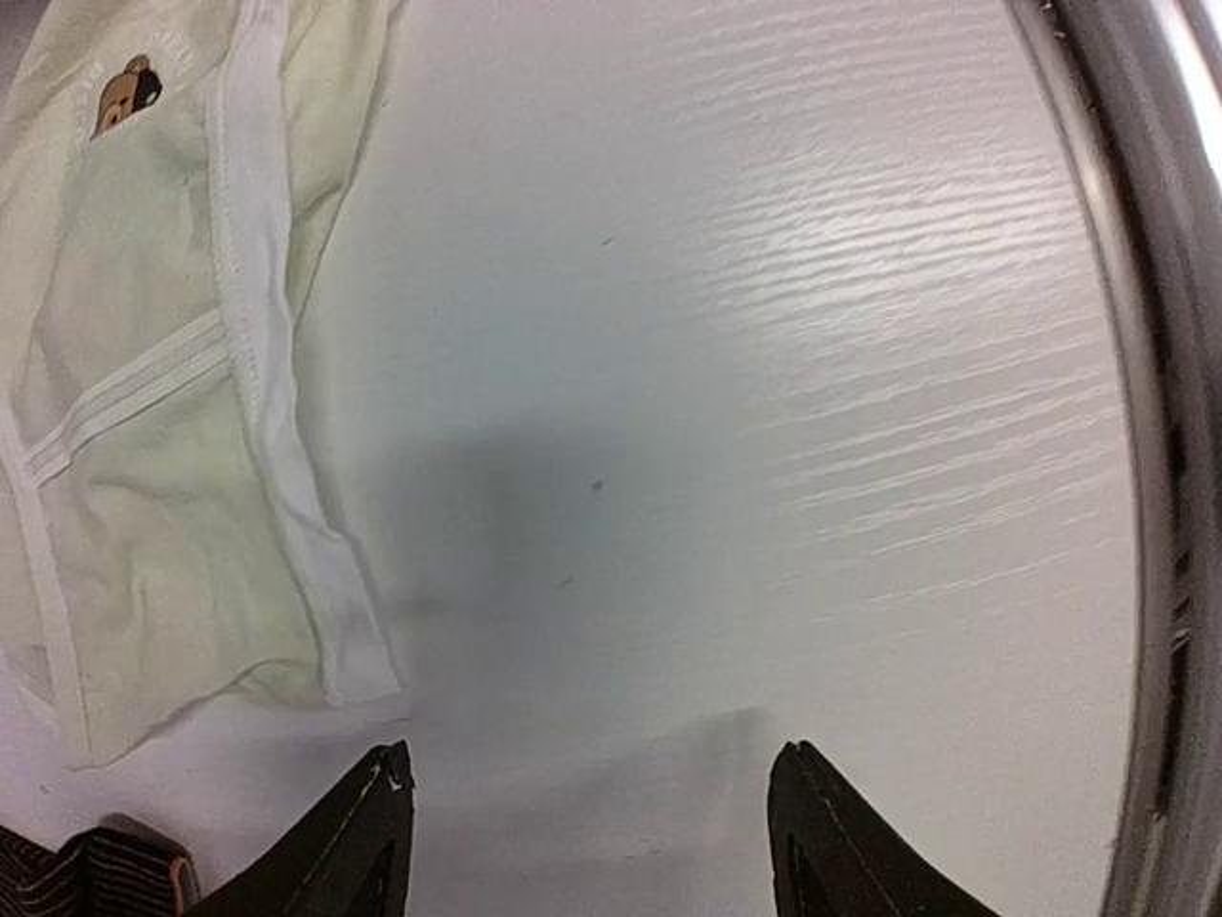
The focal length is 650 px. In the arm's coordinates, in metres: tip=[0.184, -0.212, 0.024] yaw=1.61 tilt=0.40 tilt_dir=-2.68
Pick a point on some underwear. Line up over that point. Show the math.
Underwear: pixel (180, 138)
Spot straight below the gripper: (614, 713)
Error right in the picture ≈ -0.103 m
Error up in the picture ≈ 0.124 m
Picture right, in the arm's axes = (cos(yaw), sin(yaw)) = (cos(1.61), sin(1.61)) = (-0.039, 0.999)
Picture up, in the arm's axes = (-sin(yaw), cos(yaw)) = (-0.999, -0.039)
Move = error right × picture right + error up × picture up = -0.103 × (-0.039, 0.999) + 0.124 × (-0.999, -0.039) = (-0.120, -0.108) m
New position = tip + move = (0.184, -0.212) + (-0.120, -0.108) = (0.064, -0.320) m
Length of the move = √((-0.120)² + (-0.108)²) = 0.161 m
Lined up before the move (within 0.02 m)? 0.161 ≥ 0.02, so no
